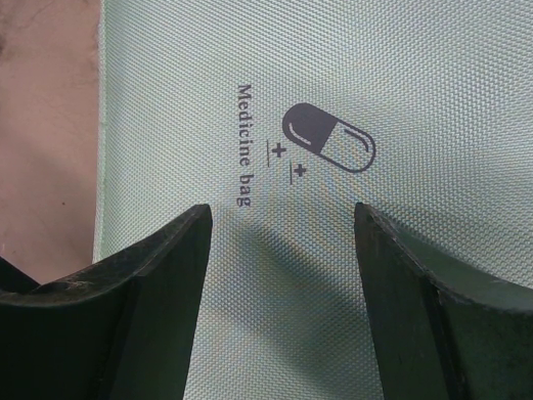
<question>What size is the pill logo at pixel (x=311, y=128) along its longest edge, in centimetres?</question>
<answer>4.0</answer>
